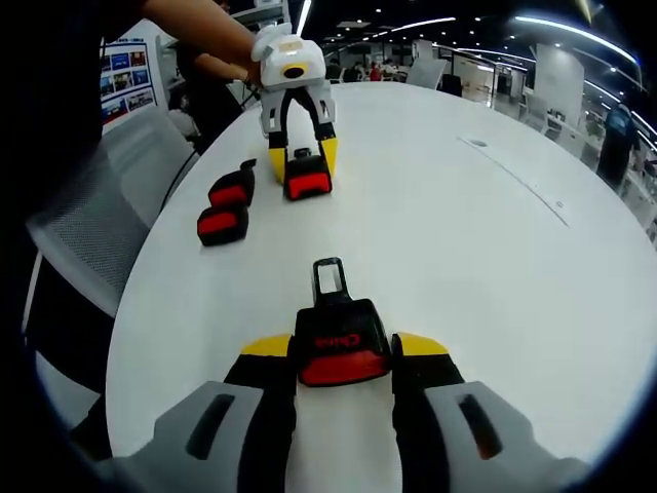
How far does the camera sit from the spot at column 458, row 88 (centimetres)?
323.2 cm
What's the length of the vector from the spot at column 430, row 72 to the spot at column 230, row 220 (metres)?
1.755 m
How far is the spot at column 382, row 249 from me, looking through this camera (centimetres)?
18.6 cm
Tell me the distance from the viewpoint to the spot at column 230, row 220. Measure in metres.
0.195 m
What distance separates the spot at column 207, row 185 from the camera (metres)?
0.325 m
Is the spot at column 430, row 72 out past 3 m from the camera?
no
